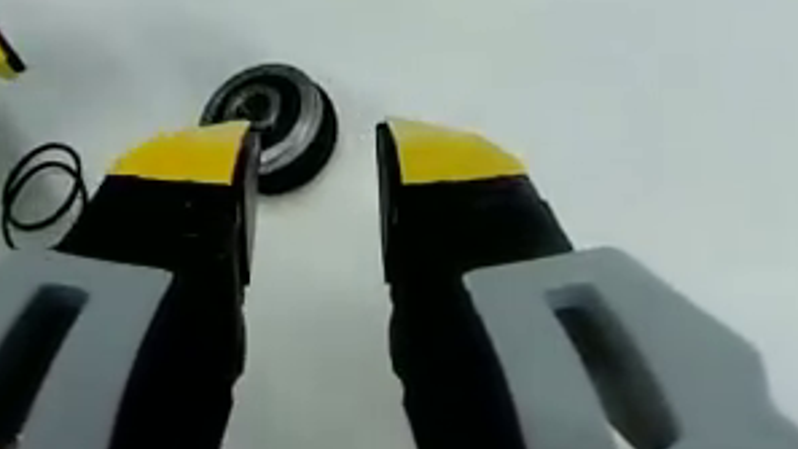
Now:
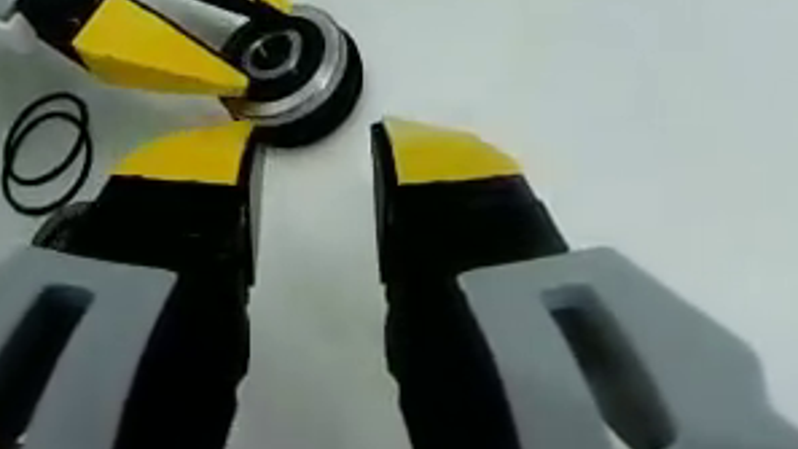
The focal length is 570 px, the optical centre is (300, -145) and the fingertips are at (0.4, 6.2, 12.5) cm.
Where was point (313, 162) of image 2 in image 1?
[291, 207]
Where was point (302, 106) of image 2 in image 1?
[281, 157]
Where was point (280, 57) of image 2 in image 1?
[261, 113]
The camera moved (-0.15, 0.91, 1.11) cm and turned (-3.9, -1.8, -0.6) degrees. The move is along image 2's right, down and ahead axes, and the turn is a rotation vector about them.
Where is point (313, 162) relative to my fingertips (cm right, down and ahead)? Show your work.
In image 1: (291, 207)
Lens distortion: too large to triangulate
Depth ≈ 14.3 cm
Right of the camera ≈ 0.3 cm
Down from the camera ≈ 8.6 cm
From the fingertips = (right, down, depth) − fingertips = (0.3, 8.6, 14.3) − (0.4, 6.2, 12.5) = (-0.1, 2.4, 1.8) cm
Between the fingers? no
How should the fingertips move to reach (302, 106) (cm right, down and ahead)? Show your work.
In image 1: (281, 157)
Lens distortion: too large to triangulate
Depth ≈ 14.4 cm
Right of the camera ≈ 0.0 cm
Down from the camera ≈ 6.8 cm
From the fingertips = (right, down, depth) − fingertips = (0.0, 6.8, 14.4) − (0.4, 6.2, 12.5) = (-0.4, 0.6, 1.9) cm
Between the fingers? no
